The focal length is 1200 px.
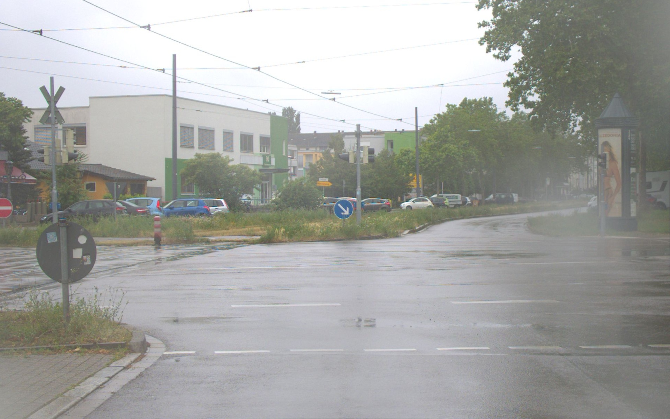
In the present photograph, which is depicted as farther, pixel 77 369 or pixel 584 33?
pixel 584 33

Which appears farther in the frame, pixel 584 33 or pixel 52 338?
pixel 584 33

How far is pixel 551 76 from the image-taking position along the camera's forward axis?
51.9m

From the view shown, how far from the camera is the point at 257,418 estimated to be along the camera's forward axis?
7.98 m

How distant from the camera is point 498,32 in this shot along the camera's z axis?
55316 mm

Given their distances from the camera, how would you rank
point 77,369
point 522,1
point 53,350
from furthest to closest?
point 522,1, point 53,350, point 77,369

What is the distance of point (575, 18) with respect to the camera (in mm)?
49056

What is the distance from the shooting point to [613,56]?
49551mm

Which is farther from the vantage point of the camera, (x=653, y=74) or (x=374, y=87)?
(x=653, y=74)

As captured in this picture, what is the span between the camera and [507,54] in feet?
178

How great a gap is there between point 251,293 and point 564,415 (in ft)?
32.5

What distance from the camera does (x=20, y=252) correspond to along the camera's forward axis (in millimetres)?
34561

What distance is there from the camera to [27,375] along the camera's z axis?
9517mm

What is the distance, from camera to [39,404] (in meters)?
8.38

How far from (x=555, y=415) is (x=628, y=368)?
2.52 metres

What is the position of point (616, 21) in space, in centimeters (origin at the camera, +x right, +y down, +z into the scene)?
(1159, -746, 4887)

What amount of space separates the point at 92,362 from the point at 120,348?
0.61 meters

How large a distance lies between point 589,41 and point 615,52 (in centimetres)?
550

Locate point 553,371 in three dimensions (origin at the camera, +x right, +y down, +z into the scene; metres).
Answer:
(1.84, 1.38, 9.98)

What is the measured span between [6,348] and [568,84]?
157 ft

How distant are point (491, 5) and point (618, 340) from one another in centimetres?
4440

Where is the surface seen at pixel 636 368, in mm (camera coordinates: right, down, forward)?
(2628, 1401, 10336)

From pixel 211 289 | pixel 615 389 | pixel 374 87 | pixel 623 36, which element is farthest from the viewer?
pixel 623 36
